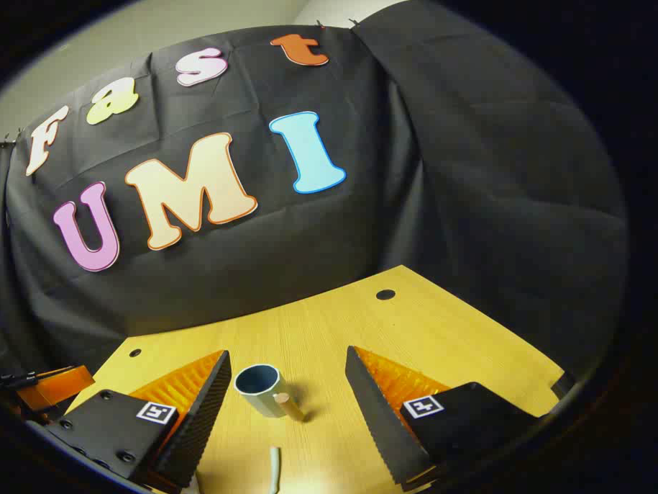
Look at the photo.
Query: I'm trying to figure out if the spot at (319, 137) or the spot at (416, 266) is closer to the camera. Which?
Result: the spot at (319, 137)
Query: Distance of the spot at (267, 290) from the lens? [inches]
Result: 27.4in
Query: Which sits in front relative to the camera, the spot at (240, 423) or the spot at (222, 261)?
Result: the spot at (240, 423)
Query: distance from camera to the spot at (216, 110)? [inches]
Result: 22.0in
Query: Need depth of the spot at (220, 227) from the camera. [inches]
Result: 24.2in
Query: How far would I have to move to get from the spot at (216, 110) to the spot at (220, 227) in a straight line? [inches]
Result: 17.7in
